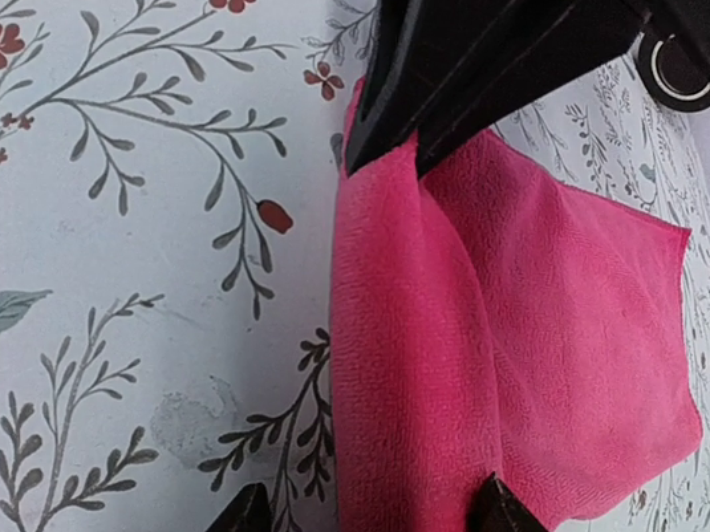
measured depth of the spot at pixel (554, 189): 180 mm
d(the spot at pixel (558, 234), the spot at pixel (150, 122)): 156 mm
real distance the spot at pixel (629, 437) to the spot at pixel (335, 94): 202 mm
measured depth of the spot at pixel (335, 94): 145 mm
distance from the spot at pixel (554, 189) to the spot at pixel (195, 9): 156 mm
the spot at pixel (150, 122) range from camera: 109 mm
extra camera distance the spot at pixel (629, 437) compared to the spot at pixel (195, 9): 58 mm
